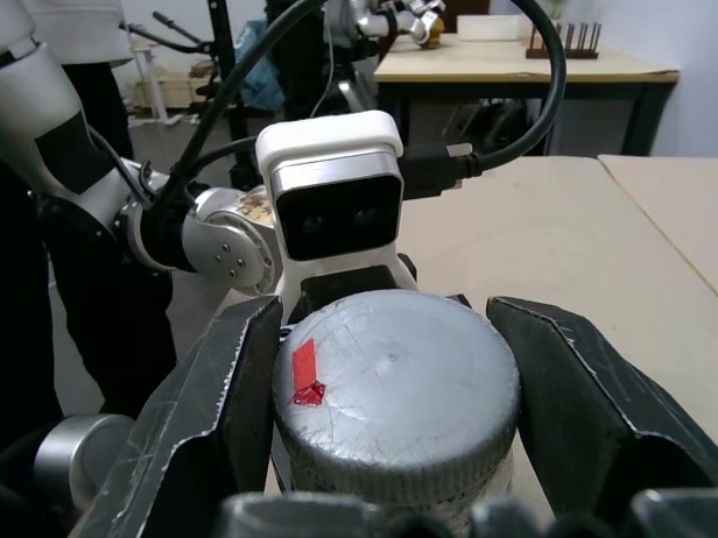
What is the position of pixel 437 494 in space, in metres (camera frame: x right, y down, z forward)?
(0.012, 0.035, 0.071)

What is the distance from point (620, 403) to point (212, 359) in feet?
0.191

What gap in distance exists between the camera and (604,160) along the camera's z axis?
2.036 feet

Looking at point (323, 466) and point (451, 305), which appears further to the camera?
point (451, 305)

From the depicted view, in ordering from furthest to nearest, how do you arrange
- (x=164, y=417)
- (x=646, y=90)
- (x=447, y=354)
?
1. (x=646, y=90)
2. (x=447, y=354)
3. (x=164, y=417)

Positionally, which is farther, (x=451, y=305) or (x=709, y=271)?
(x=709, y=271)

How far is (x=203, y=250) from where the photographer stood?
278mm

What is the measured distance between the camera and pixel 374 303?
3.80 inches

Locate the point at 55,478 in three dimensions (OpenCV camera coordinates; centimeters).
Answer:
(-19.0, 13.1, 28.3)

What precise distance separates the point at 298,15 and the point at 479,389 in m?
0.151

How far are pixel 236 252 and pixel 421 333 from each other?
20.0 centimetres

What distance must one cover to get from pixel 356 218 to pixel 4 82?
23.6cm

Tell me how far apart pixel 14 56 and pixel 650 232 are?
0.515m

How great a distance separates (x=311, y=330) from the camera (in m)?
0.092

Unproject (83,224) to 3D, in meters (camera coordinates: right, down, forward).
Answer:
(-0.179, -0.029, 0.294)

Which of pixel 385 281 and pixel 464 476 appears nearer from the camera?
pixel 464 476

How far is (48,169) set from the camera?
0.280 metres

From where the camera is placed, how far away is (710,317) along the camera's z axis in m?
0.328

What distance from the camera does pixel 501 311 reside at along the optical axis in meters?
0.097

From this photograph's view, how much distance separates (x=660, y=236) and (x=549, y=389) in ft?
1.429

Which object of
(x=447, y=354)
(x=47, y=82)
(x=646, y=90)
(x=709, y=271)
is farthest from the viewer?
(x=646, y=90)

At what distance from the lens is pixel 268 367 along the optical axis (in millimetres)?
85

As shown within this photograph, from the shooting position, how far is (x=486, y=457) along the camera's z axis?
7.3 centimetres
